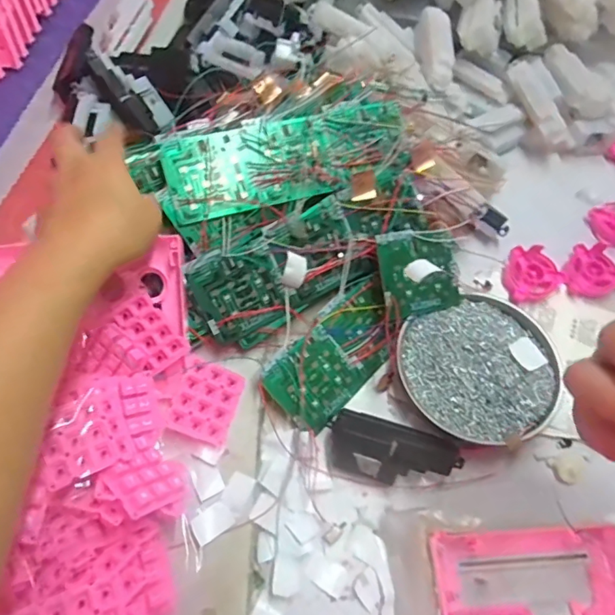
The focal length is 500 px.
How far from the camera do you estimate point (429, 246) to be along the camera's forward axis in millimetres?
433

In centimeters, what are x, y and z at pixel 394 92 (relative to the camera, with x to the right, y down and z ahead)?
(8.5, -21.0, 48.5)

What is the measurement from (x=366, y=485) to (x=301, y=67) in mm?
376

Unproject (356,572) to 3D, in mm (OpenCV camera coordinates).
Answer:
(36, 194, 365)

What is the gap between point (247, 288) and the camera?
16.15 inches

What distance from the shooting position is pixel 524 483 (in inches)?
15.86

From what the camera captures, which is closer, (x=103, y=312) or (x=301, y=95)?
(x=103, y=312)

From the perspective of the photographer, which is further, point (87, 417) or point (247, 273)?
point (247, 273)

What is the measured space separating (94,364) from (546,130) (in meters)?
0.504

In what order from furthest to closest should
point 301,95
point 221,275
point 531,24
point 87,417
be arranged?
1. point 531,24
2. point 301,95
3. point 221,275
4. point 87,417

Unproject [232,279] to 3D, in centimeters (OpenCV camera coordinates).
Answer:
(-6.1, -2.3, 40.4)

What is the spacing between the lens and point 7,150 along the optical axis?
508 millimetres

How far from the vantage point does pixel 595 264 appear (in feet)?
1.568

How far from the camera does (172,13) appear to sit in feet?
1.884

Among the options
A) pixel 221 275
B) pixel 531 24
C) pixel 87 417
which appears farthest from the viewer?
pixel 531 24

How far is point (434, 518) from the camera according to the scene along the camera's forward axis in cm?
35.8

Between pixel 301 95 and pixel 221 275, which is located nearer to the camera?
pixel 221 275

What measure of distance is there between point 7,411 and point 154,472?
143 mm

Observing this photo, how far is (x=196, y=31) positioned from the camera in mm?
532

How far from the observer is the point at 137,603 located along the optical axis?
0.325 m

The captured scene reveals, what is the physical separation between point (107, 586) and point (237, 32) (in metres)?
0.529

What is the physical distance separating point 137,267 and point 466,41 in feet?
1.440

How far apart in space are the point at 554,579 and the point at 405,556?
0.328 feet
